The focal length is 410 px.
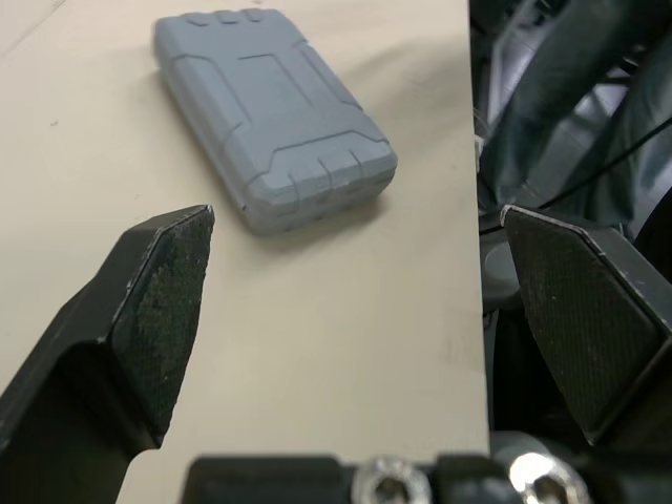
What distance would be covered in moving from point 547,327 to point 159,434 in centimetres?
7.4

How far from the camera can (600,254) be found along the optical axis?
0.067 m

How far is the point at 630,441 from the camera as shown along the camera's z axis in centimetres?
6.3

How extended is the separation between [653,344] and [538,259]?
0.030 m

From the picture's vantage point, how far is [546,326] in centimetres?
8.1

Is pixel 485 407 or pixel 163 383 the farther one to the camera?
pixel 485 407

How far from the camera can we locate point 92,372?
0.186 feet

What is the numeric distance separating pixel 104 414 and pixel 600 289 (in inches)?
3.14

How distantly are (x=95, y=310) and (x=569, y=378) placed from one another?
79 millimetres

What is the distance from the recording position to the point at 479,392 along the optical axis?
0.894ft

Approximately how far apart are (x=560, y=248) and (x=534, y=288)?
0.012 m

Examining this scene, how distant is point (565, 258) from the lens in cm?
7.5

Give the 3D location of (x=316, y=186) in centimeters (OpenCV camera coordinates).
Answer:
(-1.2, -4.1, 26.0)

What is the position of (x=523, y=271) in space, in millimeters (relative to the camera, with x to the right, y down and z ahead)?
(42, 4, 91)

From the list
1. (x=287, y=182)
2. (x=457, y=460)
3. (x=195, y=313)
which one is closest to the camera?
(x=457, y=460)

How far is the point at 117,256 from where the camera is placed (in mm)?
68

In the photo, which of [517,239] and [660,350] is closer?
[660,350]

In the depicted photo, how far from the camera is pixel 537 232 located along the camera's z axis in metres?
0.085

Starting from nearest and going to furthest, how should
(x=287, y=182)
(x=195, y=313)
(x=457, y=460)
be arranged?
1. (x=457, y=460)
2. (x=195, y=313)
3. (x=287, y=182)

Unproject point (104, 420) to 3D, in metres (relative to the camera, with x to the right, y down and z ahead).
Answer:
(-0.035, 0.025, 0.062)

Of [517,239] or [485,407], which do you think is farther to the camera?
[485,407]

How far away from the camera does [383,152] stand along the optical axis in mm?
289

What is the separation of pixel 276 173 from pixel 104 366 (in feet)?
0.667
